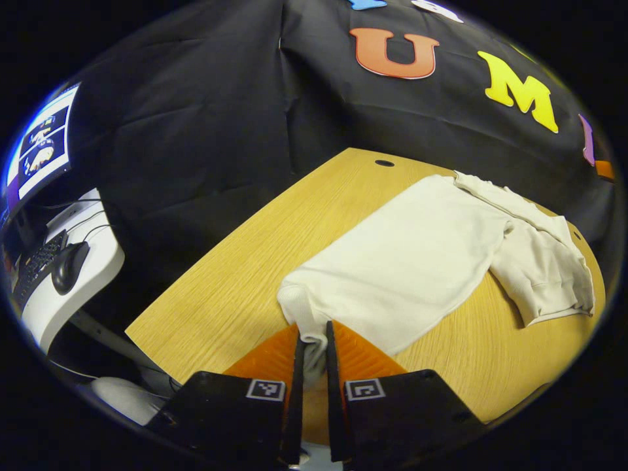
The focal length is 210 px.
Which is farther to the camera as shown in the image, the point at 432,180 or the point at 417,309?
the point at 432,180

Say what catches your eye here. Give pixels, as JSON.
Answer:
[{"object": "mouse", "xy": [69, 265]}, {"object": "white side desk", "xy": [99, 275]}, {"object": "lit monitor", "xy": [40, 146]}]

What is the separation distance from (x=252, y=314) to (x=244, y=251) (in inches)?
3.19

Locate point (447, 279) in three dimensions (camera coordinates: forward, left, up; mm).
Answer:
(167, -128, -48)

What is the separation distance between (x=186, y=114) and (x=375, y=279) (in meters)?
0.616

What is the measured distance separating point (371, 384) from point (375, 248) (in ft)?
0.510

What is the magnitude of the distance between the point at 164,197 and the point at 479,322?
0.702m

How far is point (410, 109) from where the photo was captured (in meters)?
0.482

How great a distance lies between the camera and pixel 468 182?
33.9 cm

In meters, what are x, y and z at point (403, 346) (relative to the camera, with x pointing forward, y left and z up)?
(0.121, -0.064, -0.091)

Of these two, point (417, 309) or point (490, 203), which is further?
point (490, 203)

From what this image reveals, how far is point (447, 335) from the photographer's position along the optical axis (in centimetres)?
12.5

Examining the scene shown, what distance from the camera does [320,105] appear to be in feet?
1.877

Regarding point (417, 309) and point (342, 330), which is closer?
point (342, 330)

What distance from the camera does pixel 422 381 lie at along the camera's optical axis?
54 mm

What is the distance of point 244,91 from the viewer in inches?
18.14

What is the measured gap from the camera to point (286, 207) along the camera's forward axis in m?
0.280

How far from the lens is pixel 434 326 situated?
0.435 ft
